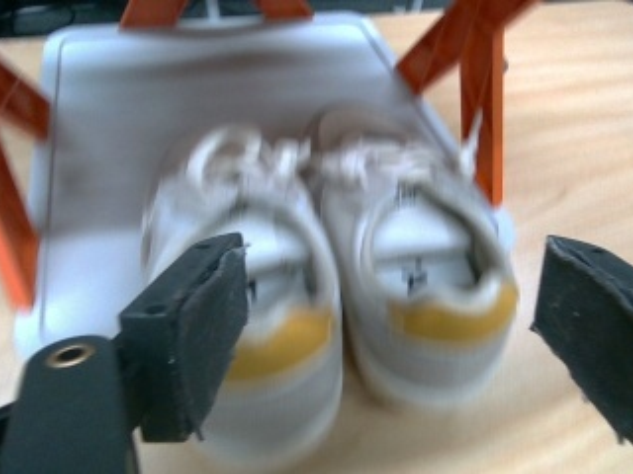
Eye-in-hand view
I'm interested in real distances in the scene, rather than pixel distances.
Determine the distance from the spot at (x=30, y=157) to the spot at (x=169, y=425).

The distance separating the spot at (x=30, y=157) and the spot at (x=169, y=425) is roughly 24.6cm.

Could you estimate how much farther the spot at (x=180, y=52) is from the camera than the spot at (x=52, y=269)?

How much farther the spot at (x=180, y=52) is than the spot at (x=52, y=269) from the camera: 11.5cm.

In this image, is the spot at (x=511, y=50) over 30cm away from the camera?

yes

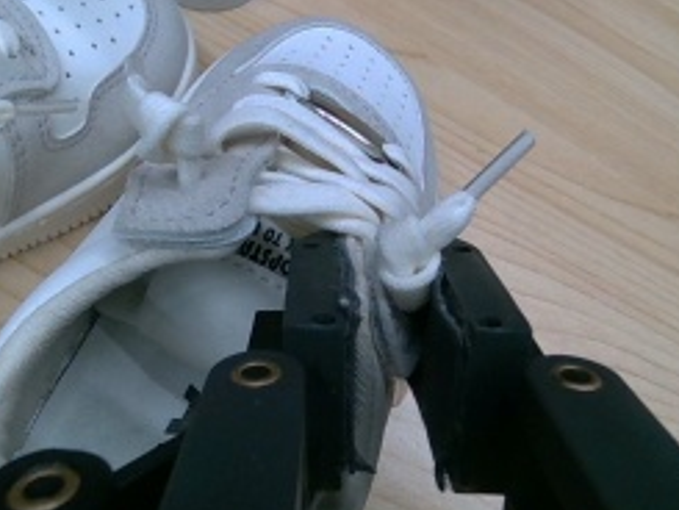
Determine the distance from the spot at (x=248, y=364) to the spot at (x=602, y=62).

The distance separating the spot at (x=248, y=364) and the spot at (x=602, y=62) is roughly 22.3cm.

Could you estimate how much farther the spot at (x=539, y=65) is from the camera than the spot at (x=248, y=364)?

How much farther the spot at (x=539, y=65) is than the spot at (x=248, y=364) from the camera: 16.0cm.

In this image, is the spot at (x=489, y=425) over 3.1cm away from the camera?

yes

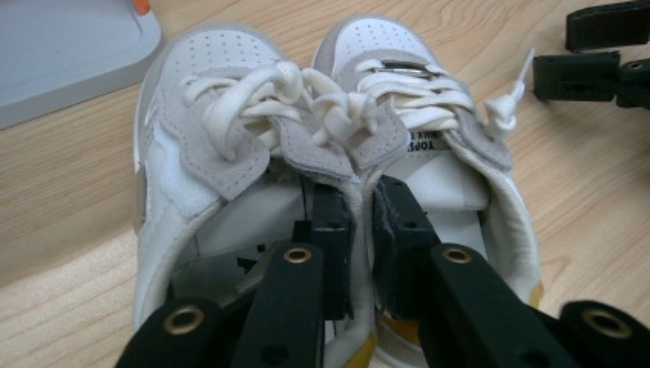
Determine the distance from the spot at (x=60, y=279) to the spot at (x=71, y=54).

The distance separating the spot at (x=60, y=279) and the spot at (x=71, y=54) is roughly 11.0cm.

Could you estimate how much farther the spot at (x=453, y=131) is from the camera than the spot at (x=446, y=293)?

How much farther the spot at (x=453, y=131) is than the spot at (x=446, y=293) from the camera: 4.5cm.

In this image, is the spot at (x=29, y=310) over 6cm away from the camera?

yes

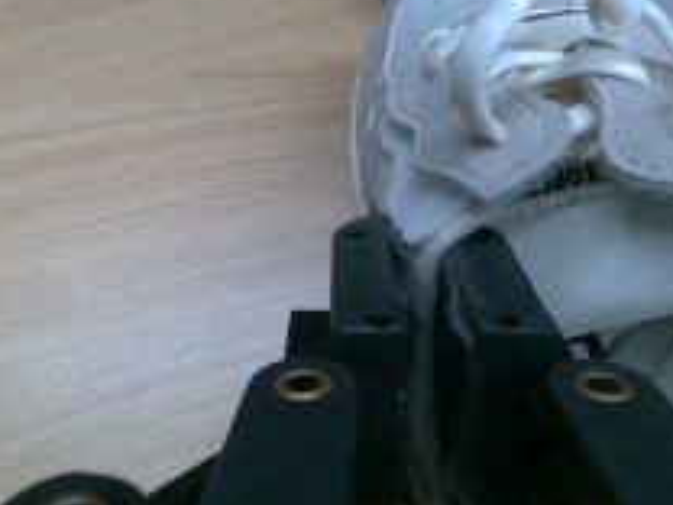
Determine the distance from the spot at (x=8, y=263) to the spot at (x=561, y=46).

The distance separating the spot at (x=8, y=263) and the spot at (x=561, y=46) is roughly 15.8cm.

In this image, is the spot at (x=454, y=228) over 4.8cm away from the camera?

yes

